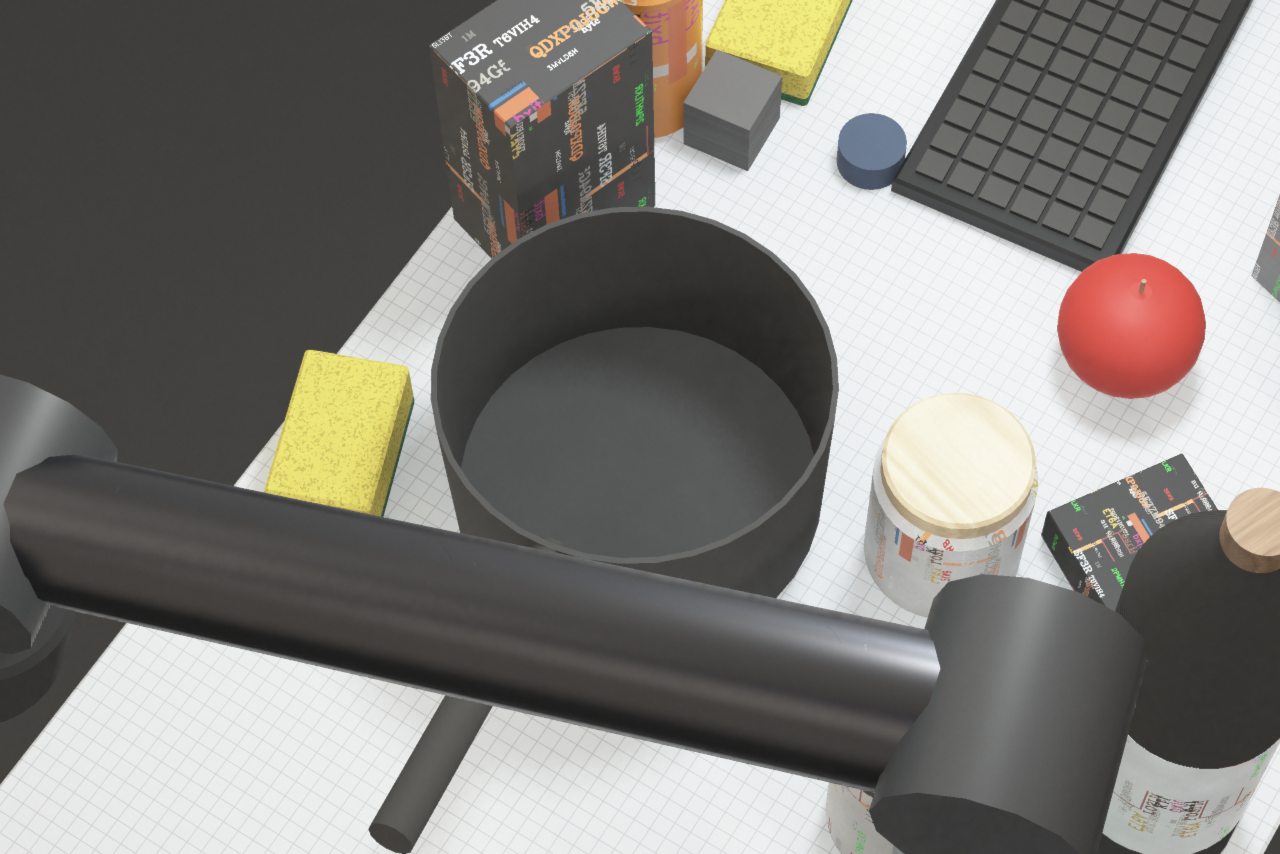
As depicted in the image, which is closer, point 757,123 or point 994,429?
point 994,429

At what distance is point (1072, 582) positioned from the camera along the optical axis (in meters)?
1.395

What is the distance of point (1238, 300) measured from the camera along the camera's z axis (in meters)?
1.479

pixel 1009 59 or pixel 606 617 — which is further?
pixel 1009 59

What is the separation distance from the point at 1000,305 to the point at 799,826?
0.320m

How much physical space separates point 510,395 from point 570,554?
18.8cm

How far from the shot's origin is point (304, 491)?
4.565 ft

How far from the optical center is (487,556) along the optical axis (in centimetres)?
78.1

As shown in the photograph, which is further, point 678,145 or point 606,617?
point 678,145

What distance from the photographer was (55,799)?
1355 millimetres

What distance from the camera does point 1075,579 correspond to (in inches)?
54.66

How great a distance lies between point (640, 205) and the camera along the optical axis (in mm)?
1500

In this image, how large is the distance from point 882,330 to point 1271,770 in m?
0.313

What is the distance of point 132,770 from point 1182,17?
718 mm

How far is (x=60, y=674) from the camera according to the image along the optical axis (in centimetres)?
211.2

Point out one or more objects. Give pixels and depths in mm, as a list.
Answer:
- pot (627, 421): 1445 mm
- cap (871, 150): 1505 mm

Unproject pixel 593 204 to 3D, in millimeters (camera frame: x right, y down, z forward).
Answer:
(-25, -120, 1462)

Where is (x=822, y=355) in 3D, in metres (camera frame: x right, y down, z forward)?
(0.091, -0.036, 1.357)
